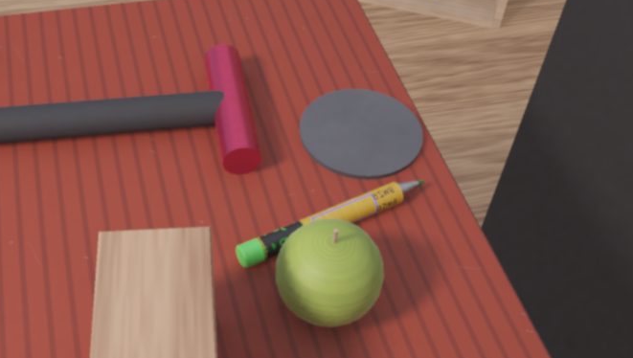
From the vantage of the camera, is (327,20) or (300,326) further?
(327,20)

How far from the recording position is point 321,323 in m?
0.44

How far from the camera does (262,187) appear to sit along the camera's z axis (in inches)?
21.22

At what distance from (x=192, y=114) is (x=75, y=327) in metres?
0.17

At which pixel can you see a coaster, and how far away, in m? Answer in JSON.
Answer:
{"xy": [360, 134], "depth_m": 0.575}

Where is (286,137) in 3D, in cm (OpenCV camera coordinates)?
(-2.2, -3.0, 57.3)

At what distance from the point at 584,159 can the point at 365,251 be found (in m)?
0.48

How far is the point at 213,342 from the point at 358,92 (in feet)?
0.97

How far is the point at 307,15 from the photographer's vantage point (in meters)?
0.67

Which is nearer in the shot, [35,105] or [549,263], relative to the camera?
[35,105]

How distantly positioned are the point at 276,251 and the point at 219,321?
0.06 m

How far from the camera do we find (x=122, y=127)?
548mm

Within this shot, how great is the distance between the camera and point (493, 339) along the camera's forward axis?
47.2cm

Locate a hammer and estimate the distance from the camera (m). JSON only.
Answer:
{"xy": [108, 118], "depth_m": 0.543}

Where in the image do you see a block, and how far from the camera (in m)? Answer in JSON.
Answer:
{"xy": [154, 325], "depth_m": 0.360}

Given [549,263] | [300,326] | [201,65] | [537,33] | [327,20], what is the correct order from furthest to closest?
[537,33]
[549,263]
[327,20]
[201,65]
[300,326]

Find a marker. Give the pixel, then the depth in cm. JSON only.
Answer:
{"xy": [341, 211], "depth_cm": 51.1}

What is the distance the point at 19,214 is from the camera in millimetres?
507

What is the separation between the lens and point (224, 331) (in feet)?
1.51

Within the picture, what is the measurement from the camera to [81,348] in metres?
0.45

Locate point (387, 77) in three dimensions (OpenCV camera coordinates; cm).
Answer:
(5.6, -8.1, 62.7)
